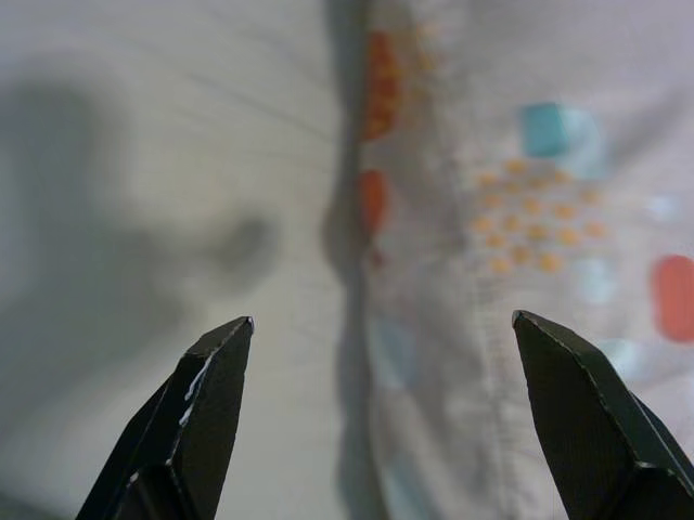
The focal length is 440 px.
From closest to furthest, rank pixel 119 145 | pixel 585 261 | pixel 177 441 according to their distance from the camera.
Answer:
1. pixel 177 441
2. pixel 585 261
3. pixel 119 145

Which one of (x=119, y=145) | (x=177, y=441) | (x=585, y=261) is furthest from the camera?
(x=119, y=145)

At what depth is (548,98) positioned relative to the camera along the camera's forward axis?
0.19 m

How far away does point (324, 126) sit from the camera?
0.933 ft

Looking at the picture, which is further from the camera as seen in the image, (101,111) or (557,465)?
(101,111)

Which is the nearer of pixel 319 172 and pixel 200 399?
pixel 200 399

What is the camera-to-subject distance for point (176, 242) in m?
0.24

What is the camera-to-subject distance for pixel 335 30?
0.992ft

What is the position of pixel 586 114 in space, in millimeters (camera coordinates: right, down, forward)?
(102, -62, 188)

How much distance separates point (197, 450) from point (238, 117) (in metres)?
0.23

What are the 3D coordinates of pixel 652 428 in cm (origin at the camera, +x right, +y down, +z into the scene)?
(4.9, 2.8, 7.1)

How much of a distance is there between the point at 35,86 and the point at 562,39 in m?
0.26

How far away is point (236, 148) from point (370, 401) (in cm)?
16.9

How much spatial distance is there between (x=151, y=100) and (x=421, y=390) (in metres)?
0.22

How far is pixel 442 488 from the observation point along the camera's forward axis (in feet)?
0.65

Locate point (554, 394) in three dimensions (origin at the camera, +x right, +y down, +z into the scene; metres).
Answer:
(0.043, 0.029, 0.092)

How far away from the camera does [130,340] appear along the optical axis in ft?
0.73

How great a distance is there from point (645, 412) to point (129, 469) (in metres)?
0.08

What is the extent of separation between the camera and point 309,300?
0.842 feet

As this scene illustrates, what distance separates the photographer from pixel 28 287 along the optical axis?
21.4 centimetres

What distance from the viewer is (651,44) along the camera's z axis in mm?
189

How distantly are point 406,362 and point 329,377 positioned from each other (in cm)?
4.8

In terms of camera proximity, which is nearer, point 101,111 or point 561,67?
point 561,67
